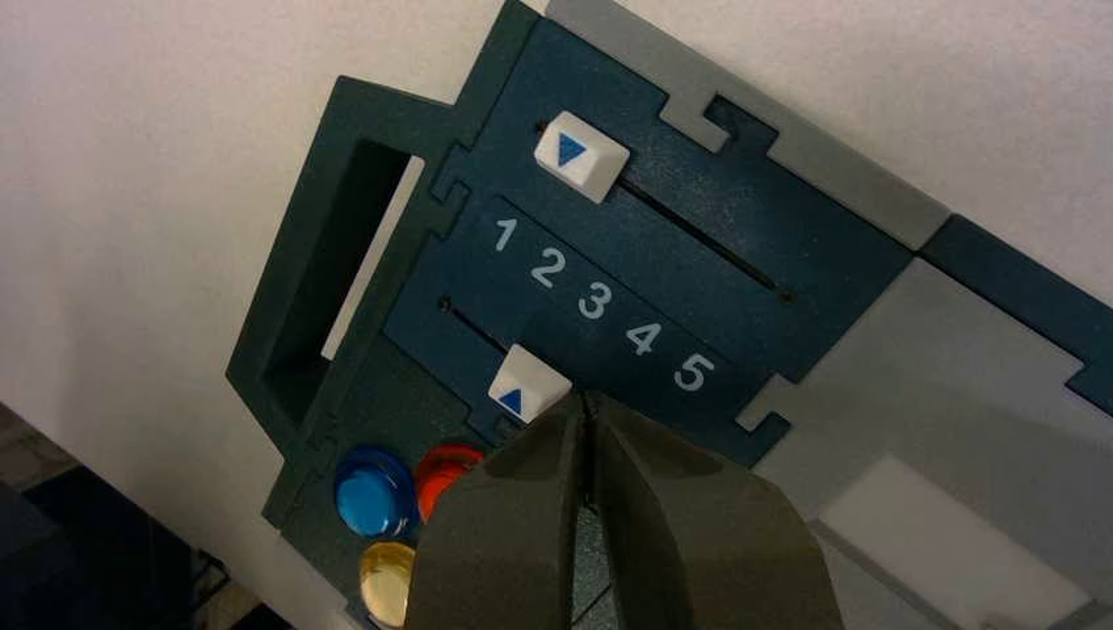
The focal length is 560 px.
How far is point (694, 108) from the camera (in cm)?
12.6
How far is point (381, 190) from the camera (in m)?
0.183
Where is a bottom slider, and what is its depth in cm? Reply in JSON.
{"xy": [529, 383], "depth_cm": 14.6}
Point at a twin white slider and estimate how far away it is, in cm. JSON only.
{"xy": [582, 156], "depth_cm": 12.2}
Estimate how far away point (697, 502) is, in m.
0.079
